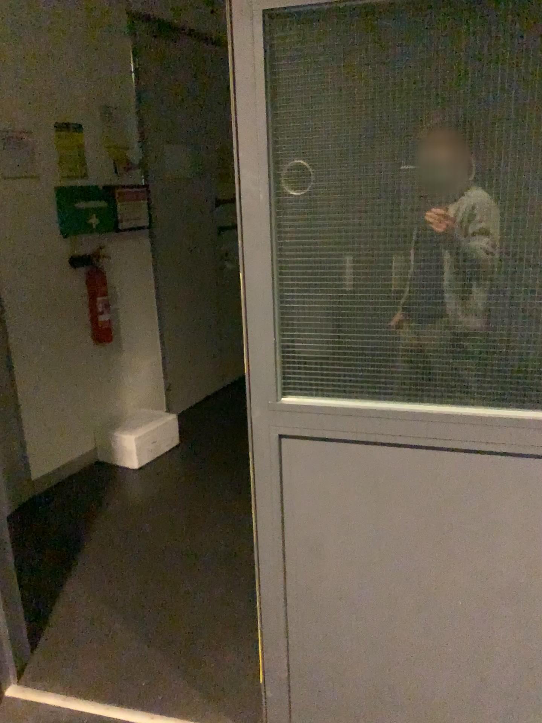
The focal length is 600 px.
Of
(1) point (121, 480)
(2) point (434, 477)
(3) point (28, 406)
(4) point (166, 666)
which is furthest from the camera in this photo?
(1) point (121, 480)

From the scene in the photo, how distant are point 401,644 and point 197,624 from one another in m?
0.94

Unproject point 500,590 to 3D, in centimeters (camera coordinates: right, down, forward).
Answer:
(52, 54, 137)

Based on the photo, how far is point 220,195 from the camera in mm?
4504

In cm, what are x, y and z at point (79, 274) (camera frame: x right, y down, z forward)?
(-103, -43, 326)

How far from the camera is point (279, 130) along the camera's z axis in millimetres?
1238

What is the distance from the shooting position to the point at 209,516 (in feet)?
9.46

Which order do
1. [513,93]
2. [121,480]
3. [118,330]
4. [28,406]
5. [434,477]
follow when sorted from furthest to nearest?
[118,330], [121,480], [28,406], [434,477], [513,93]

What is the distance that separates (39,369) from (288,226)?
2200 millimetres

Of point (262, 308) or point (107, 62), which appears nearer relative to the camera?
point (262, 308)

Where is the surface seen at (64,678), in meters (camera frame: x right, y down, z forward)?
(-0.67, 1.05, 1.96)

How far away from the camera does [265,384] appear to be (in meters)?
1.39

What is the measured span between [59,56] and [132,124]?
1.96 ft

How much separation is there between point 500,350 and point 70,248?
253 centimetres

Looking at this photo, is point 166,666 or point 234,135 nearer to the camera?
point 234,135

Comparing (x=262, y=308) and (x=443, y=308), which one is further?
(x=262, y=308)

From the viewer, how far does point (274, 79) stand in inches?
47.6

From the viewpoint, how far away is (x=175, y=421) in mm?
4043

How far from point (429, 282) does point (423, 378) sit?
21 centimetres

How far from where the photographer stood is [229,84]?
1.22m

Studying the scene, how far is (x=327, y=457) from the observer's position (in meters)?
1.39

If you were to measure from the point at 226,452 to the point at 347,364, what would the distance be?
2.36 metres

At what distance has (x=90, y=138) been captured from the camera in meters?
3.26
